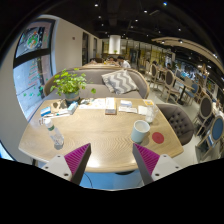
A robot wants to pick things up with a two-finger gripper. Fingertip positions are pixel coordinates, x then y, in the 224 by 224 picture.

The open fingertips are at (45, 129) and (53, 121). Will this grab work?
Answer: Yes

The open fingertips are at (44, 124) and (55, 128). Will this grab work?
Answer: Yes

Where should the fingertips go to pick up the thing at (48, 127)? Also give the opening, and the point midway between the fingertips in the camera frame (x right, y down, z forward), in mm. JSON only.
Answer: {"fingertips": [[47, 131], [54, 120]], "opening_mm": 72, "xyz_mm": [-287, 66, 331]}

